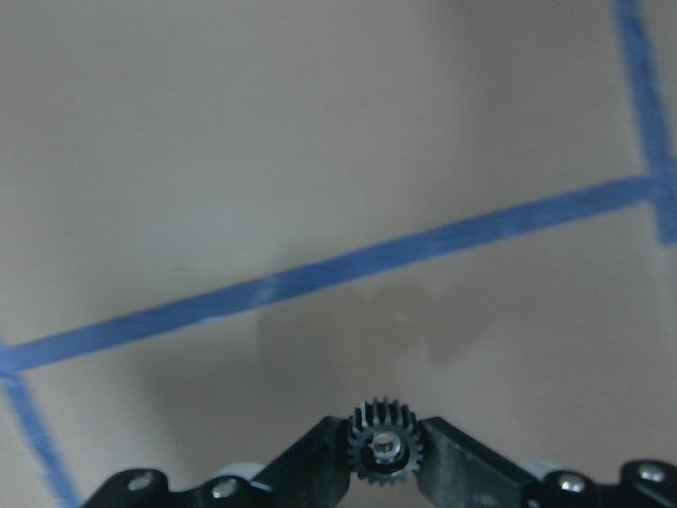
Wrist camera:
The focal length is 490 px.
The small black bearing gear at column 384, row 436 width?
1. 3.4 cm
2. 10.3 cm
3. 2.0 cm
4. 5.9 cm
3.
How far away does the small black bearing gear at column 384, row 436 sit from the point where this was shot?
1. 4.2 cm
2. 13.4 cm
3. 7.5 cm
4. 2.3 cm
2.
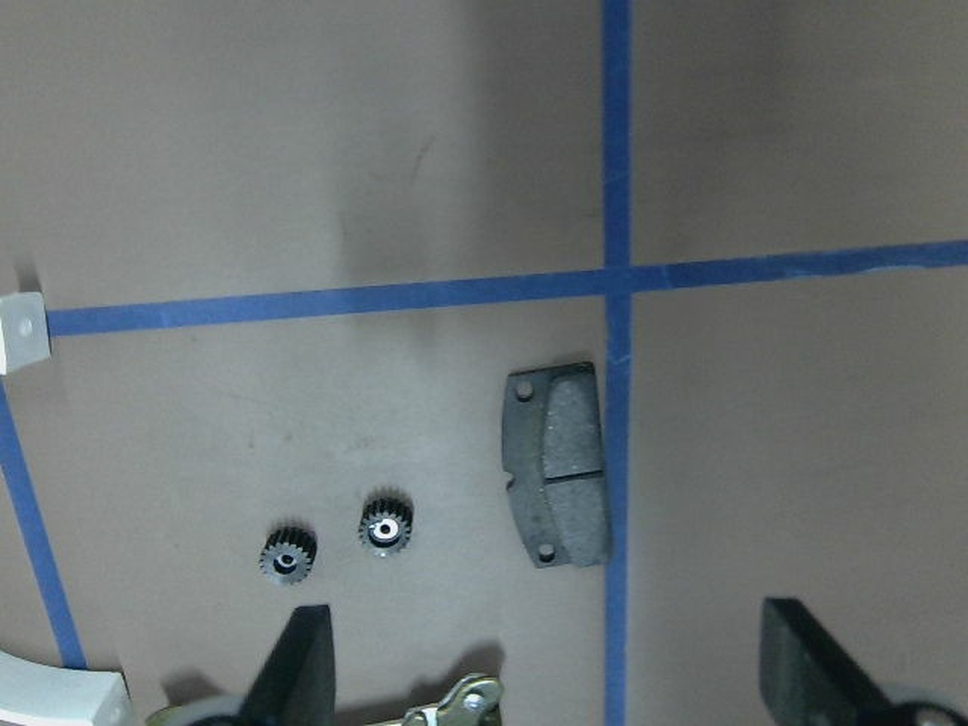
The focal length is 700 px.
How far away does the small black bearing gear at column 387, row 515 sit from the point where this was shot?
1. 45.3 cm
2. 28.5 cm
2.
